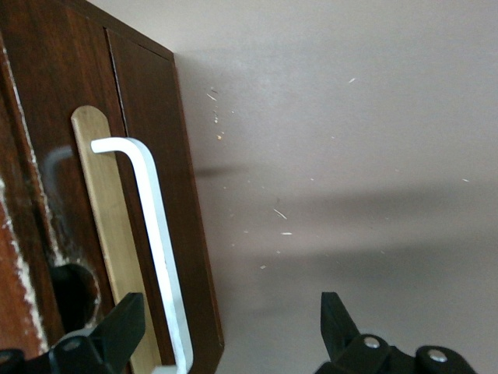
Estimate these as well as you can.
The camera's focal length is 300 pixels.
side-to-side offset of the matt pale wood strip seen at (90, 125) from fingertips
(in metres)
left: 0.086 metres

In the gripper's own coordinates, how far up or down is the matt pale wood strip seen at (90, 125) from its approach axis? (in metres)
up: 0.100 metres

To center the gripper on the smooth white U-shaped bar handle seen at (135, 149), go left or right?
left

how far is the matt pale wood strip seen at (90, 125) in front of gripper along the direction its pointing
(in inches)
1.0 inches

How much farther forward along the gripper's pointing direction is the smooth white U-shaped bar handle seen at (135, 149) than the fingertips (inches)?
0.8 inches

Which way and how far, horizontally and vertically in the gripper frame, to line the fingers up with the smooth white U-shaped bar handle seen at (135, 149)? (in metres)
left: 0.057 metres, then up: 0.084 metres

